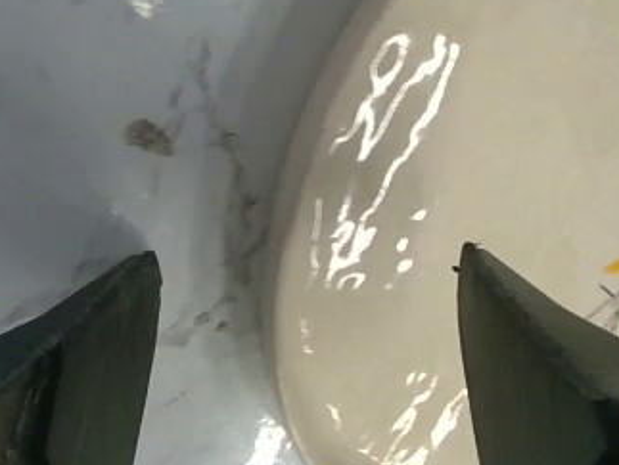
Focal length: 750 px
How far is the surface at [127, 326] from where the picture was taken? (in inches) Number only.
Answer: 5.0
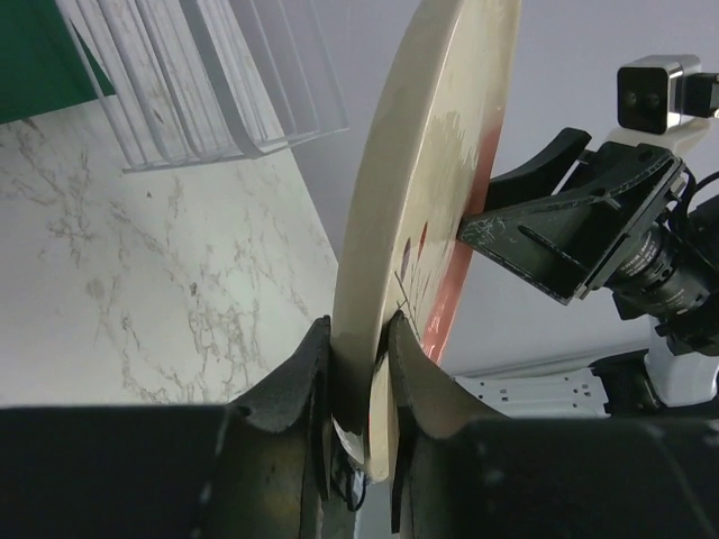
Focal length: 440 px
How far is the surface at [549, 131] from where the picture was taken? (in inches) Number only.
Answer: 26.0
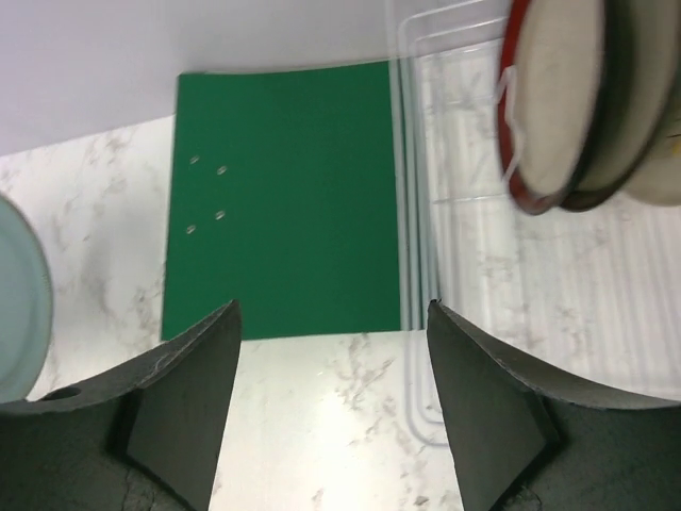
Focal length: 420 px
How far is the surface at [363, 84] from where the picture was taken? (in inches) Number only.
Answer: 19.0
